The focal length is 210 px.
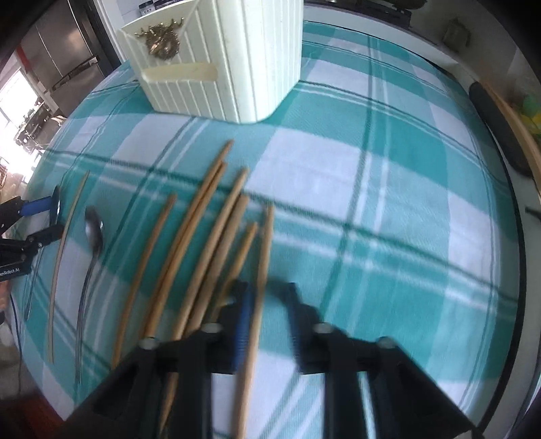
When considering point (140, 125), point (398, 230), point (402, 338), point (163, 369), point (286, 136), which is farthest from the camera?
point (140, 125)

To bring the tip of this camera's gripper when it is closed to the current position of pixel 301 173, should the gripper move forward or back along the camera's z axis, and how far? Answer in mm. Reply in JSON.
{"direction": "forward", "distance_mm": 22}

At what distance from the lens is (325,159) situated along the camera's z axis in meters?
0.155

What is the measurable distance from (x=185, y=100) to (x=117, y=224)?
133mm

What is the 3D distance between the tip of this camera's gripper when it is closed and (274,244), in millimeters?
30

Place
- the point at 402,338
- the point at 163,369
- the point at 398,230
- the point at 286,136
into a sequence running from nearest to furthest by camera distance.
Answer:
the point at 163,369
the point at 402,338
the point at 398,230
the point at 286,136

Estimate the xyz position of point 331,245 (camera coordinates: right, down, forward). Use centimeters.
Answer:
(4.3, 0.8, 13.3)

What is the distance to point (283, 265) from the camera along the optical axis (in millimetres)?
130

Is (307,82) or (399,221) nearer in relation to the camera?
(399,221)

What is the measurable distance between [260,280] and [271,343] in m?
0.041

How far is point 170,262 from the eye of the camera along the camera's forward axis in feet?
0.435

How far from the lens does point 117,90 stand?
0.241 meters

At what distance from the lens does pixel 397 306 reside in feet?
0.380

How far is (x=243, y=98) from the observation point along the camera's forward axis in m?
0.143

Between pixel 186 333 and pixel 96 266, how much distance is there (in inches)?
4.13

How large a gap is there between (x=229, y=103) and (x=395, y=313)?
206 millimetres

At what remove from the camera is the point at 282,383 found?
10.6 centimetres

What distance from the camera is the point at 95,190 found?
6.42 inches

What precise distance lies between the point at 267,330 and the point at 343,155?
0.474 feet

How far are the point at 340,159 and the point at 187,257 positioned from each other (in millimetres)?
140

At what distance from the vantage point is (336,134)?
16.4 centimetres

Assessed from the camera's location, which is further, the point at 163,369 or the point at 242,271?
the point at 242,271

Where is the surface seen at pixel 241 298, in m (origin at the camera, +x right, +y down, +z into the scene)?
(-0.013, 0.034, 0.105)

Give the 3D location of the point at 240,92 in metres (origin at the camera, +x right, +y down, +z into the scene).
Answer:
(-0.021, -0.112, 0.137)

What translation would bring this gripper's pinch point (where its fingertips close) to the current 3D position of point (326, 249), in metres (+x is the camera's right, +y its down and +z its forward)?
(0.038, -0.026, 0.003)

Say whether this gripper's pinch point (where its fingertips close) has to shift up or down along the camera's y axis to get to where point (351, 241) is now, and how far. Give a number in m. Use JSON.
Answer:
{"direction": "up", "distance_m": 0.031}

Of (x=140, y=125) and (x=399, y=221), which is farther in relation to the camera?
(x=140, y=125)
